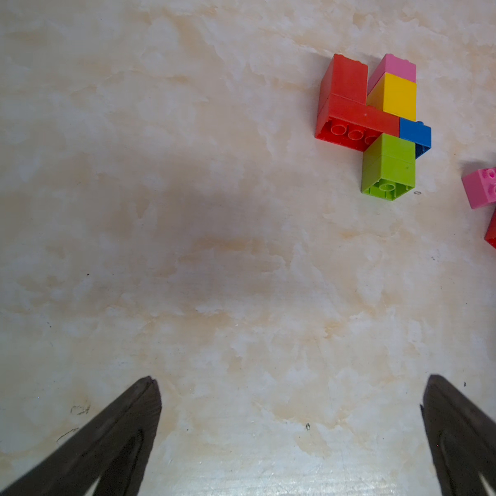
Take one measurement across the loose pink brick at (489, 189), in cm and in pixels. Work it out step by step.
True span ≈ 3.2 cm
Endpoints: (482, 169), (494, 203)
Apparent span = √((494 - 482)² + (203 - 169)²) = 36 px
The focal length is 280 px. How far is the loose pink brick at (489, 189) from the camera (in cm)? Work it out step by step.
Distance from the camera = focal length · true span / apparent span = 280 · 3.2 / 36 = 24.9 cm
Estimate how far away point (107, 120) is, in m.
0.203
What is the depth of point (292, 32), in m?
0.264
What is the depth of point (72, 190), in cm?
18.7
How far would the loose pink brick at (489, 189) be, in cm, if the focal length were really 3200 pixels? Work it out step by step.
Distance from the camera = focal length · true span / apparent span = 3200 · 3.2 / 36 = 284.4 cm
